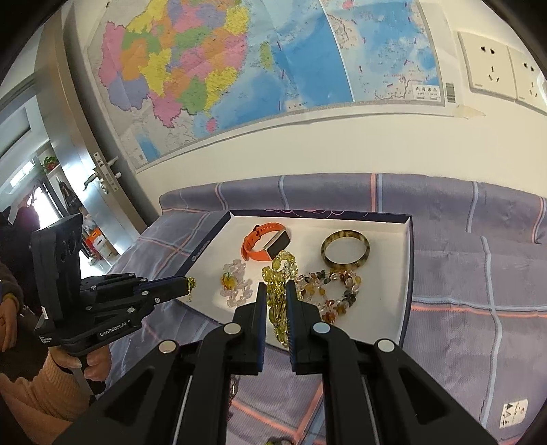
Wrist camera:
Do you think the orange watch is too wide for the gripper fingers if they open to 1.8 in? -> yes
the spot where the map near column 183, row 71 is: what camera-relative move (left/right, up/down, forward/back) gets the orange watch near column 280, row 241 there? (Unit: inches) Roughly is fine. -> left 7, up 13 and forward 0
